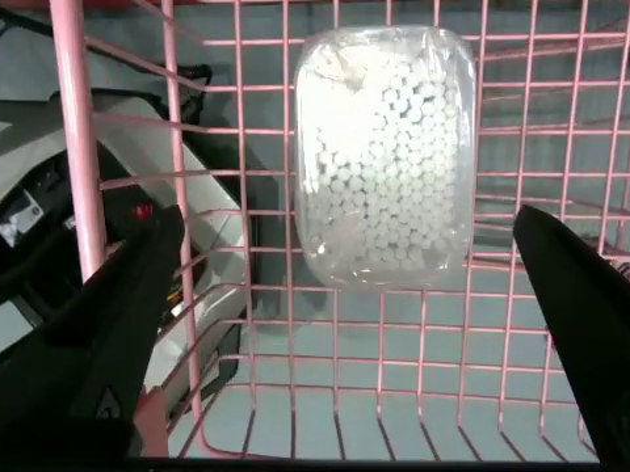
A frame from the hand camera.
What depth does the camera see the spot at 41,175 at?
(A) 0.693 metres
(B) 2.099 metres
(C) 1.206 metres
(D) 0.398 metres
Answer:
(A) 0.693 metres
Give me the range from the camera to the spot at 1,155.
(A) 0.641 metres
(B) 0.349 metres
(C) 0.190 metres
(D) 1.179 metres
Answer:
(A) 0.641 metres
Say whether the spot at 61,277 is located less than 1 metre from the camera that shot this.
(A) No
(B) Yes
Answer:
(B) Yes
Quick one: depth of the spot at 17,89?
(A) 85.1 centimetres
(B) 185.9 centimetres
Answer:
(A) 85.1 centimetres
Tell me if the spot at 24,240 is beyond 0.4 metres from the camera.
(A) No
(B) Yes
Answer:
(B) Yes
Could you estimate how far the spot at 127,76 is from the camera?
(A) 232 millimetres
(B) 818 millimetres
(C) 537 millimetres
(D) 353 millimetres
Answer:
(B) 818 millimetres
